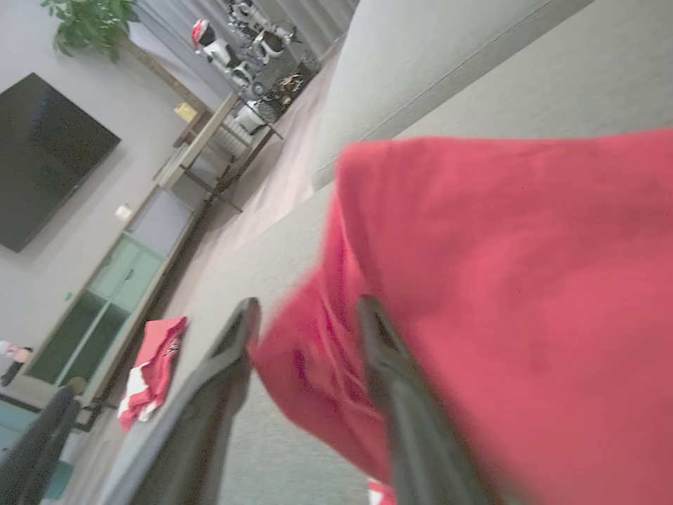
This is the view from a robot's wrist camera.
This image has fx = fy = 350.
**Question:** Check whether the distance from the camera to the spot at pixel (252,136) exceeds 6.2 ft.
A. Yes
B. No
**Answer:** A

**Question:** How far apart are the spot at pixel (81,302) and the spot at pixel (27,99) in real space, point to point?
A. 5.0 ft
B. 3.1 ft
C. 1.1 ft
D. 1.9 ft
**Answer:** A

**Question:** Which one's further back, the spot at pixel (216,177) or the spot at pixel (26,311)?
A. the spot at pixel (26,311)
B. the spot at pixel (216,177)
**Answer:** B

